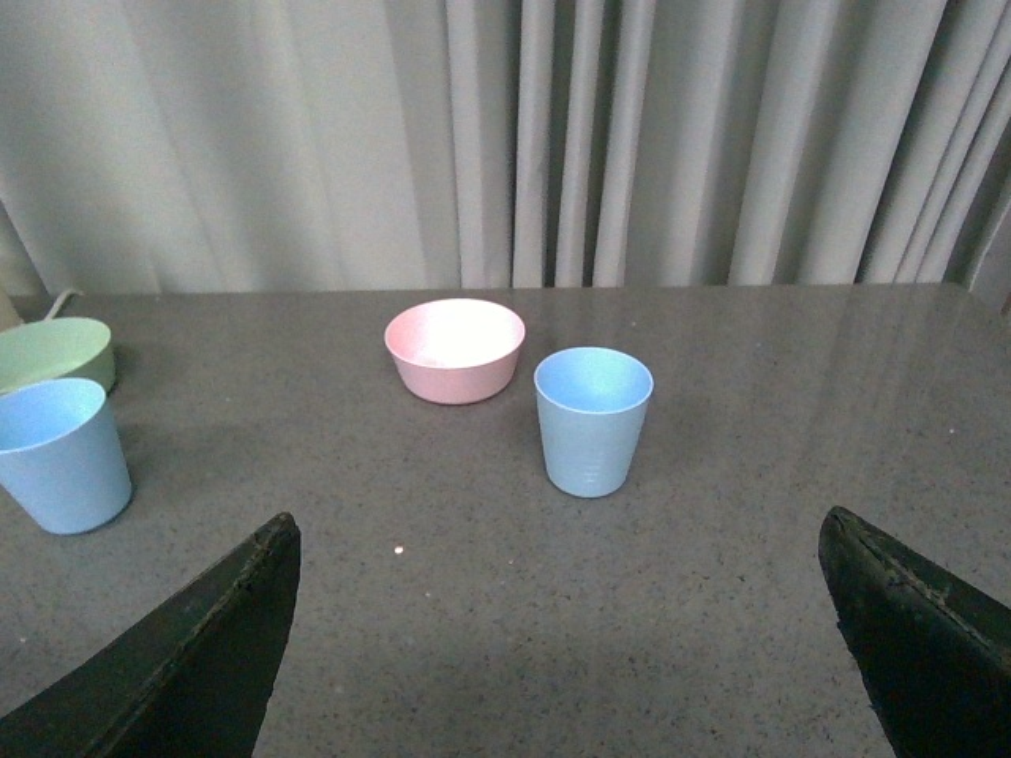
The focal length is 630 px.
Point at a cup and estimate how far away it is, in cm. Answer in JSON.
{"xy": [594, 390], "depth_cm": 44.6}
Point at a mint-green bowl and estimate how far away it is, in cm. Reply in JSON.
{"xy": [71, 346], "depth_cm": 57.2}
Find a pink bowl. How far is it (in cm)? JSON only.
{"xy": [454, 348], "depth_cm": 59.4}
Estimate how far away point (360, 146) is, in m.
0.62
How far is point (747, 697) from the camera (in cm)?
31.0
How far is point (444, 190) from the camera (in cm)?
65.2
